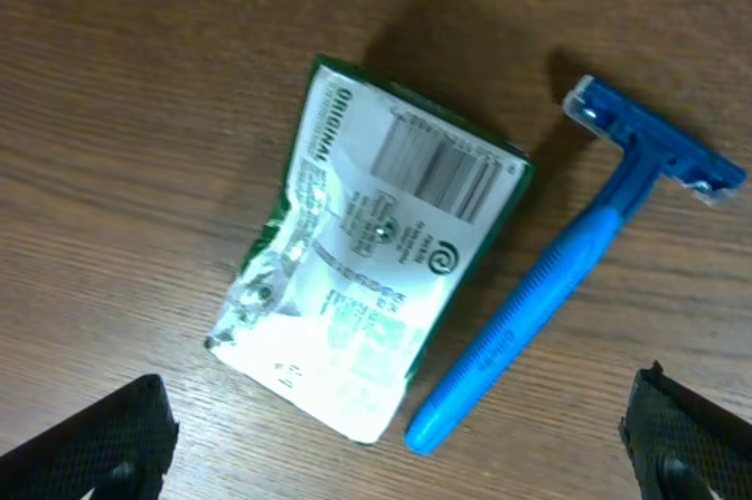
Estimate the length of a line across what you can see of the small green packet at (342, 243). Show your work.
Physical size ≈ 5.0 cm
Endpoints: (275, 206), (448, 301)
Size in pixels = √((448 − 275)² + (301 − 206)²) = 197 px
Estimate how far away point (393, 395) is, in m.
0.13
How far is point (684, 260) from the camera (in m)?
0.13
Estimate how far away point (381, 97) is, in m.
0.11
